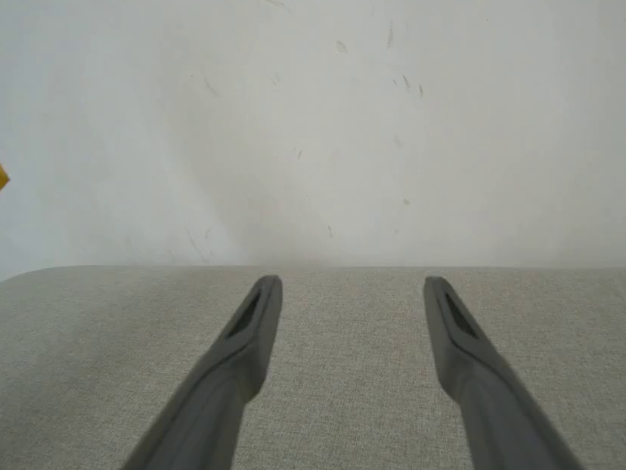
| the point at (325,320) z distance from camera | 35 cm. |
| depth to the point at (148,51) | 56 cm. |
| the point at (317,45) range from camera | 48 cm. |
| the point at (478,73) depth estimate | 44 cm. |
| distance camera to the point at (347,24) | 46 cm. |
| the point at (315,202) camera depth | 59 cm. |
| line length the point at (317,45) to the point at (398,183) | 21 cm. |
